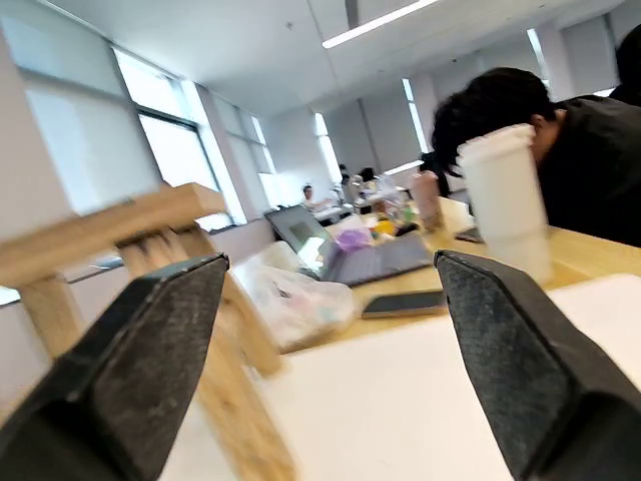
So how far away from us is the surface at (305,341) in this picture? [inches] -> Around 18.7 in.
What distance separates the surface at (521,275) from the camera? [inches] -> Around 2.7 in.
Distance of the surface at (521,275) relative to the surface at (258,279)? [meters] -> Around 0.529 m.
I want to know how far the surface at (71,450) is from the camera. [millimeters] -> Around 49 mm.
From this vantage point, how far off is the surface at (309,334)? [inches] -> Around 18.5 in.
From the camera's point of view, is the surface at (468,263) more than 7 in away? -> Nope.
